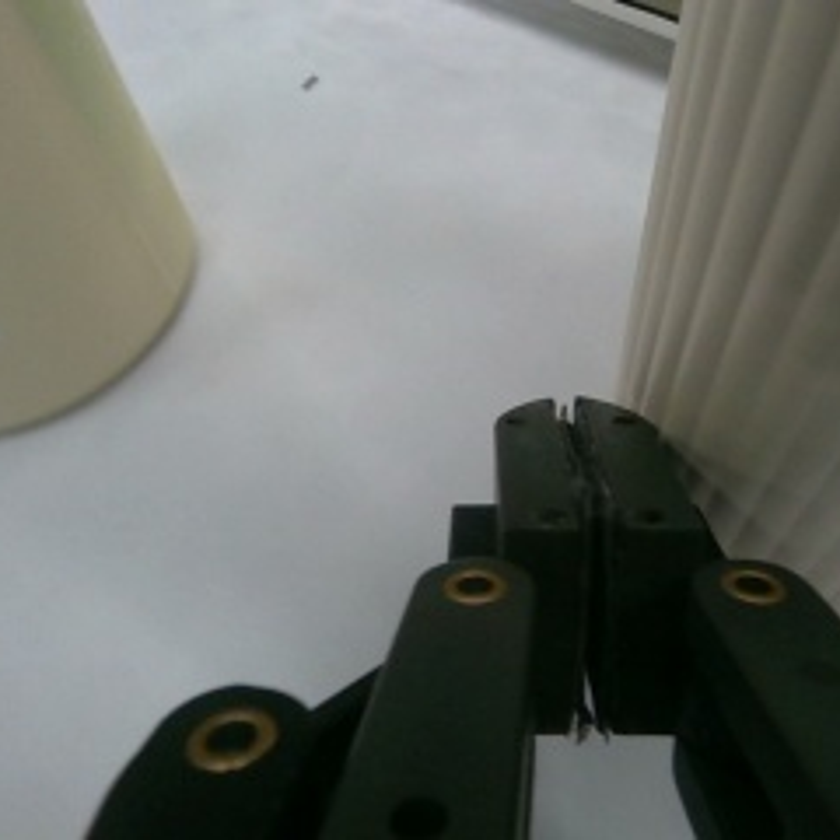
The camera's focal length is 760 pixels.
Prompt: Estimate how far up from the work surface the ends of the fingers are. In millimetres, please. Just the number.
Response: 26

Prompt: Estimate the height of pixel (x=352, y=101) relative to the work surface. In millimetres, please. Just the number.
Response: 0

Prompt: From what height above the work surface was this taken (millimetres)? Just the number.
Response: 126

